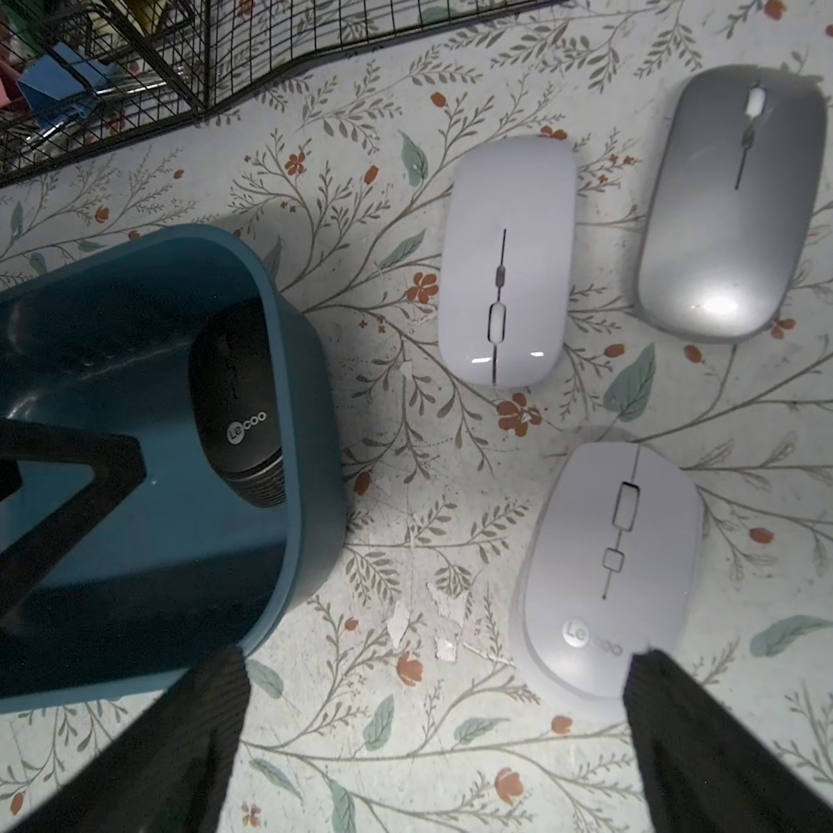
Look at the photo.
The lateral and vertical move bringing the gripper in line with the grey mouse @ (741, 166) is 11.6 cm to the right and 8.6 cm up.
To grasp the black mouse @ (232, 380), the jaws have to slide left.
Lining up the fingers on the white mouse @ (505, 282) means moving them 2.5 cm to the right and 4.3 cm up.
The forward distance from the fingertips along the gripper's pointing direction to the black mouse @ (232, 380) is 13.4 cm.
Depth-wise, along the approach, the grey mouse @ (741, 166) lies in front of the fingers by 14.2 cm.
Seen from the wrist camera, the black mouse @ (232, 380) sits off the gripper axis vertically, at 0.3 cm up.
For the fingertips to be even with the white mouse @ (505, 282), the arm must advance 14.1 cm.
